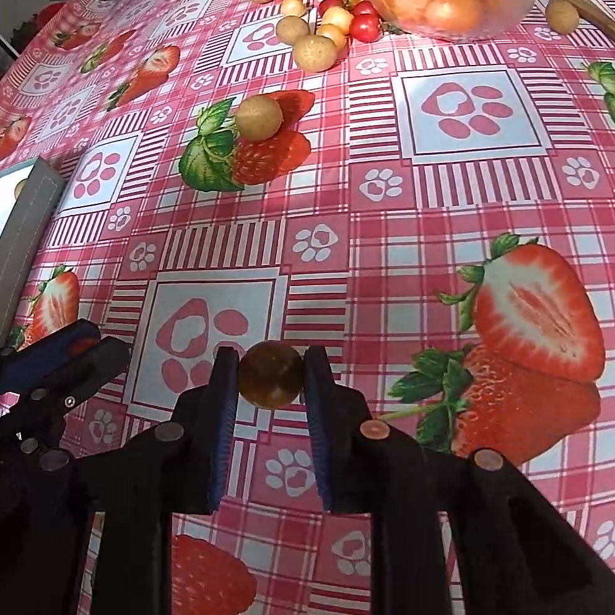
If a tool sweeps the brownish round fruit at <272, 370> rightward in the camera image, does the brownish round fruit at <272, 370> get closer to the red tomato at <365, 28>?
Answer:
yes
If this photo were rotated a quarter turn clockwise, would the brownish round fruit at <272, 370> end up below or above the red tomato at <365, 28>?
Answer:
above
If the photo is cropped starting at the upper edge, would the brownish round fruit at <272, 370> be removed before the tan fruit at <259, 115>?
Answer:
no
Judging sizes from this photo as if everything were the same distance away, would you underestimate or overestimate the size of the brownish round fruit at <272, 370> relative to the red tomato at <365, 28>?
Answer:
overestimate
